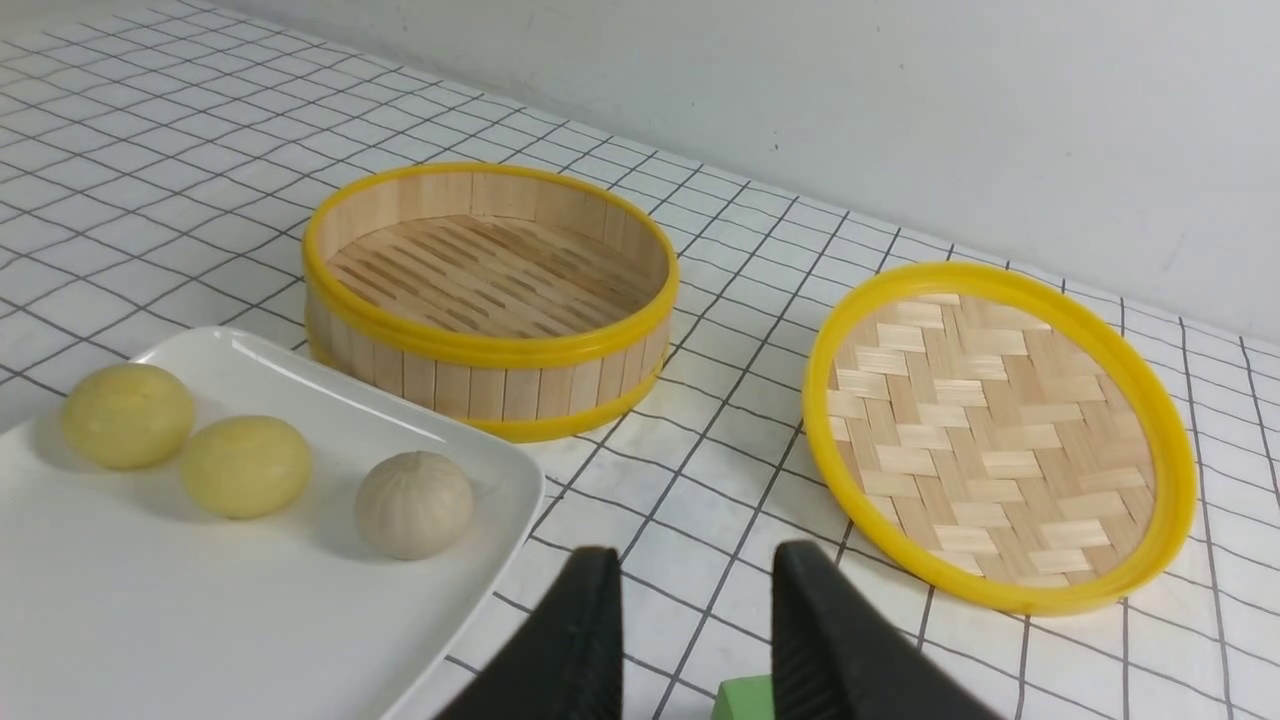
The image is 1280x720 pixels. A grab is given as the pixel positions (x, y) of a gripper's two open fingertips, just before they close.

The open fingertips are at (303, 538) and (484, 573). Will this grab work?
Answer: No

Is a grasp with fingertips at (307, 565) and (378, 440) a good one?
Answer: No

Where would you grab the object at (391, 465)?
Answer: [[330, 519], [493, 508]]

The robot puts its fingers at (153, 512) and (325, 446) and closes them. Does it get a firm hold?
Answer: Yes

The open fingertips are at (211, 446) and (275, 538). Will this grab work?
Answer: Yes

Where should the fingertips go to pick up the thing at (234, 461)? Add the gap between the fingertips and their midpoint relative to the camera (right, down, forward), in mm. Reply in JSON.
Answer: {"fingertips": [[148, 523], [338, 449]], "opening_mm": 89, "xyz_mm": [-182, 54, 424]}

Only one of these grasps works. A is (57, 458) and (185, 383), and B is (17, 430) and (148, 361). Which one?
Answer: A

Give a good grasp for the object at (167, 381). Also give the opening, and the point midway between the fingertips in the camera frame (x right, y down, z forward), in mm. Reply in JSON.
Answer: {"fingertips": [[40, 448], [218, 404]], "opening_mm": 77, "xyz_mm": [-241, 27, 434]}

